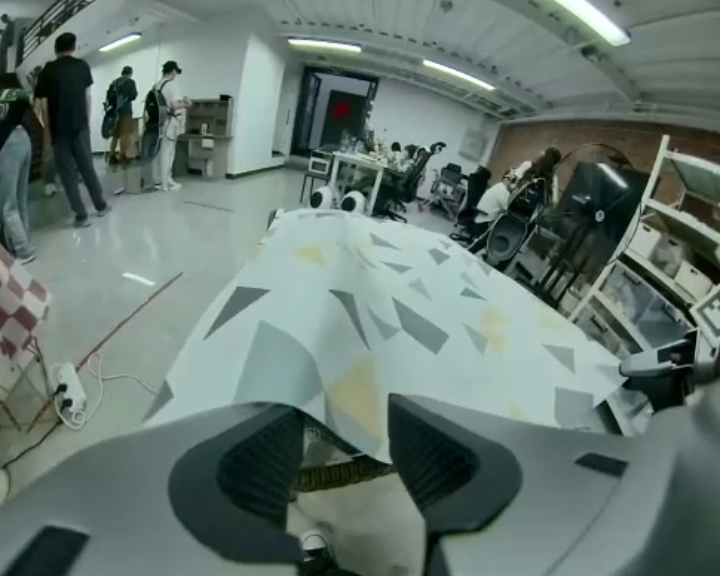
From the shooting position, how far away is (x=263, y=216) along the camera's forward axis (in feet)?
7.374

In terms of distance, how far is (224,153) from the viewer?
9.824ft

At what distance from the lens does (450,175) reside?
462.7 cm

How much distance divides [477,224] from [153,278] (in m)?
3.447

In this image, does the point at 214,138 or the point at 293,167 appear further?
the point at 293,167

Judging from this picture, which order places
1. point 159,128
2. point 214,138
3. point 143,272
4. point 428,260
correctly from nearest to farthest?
point 428,260 → point 143,272 → point 159,128 → point 214,138

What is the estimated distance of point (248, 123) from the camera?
3106mm

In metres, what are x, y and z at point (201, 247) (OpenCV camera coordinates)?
(-1.219, -0.315, 1.479)

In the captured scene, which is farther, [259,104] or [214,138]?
[259,104]

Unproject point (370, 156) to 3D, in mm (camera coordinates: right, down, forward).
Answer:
(158, -1803, 2810)

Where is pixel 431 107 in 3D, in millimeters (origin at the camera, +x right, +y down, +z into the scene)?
(1732, -4244, 4336)

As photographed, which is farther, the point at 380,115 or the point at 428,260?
the point at 380,115

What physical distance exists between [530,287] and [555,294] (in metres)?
0.340

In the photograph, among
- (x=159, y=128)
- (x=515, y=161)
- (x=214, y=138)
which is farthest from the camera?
(x=515, y=161)

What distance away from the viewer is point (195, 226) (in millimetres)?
1709

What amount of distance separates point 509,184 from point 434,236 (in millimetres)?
2020

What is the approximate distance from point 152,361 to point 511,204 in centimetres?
283.7

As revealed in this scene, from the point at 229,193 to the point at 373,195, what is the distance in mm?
1941

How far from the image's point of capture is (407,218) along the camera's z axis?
3623 millimetres

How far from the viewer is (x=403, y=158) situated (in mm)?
3619

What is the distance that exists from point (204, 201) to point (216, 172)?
1236 millimetres

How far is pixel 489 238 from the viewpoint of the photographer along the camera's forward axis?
6.763ft

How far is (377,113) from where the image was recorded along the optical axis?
4.544 meters
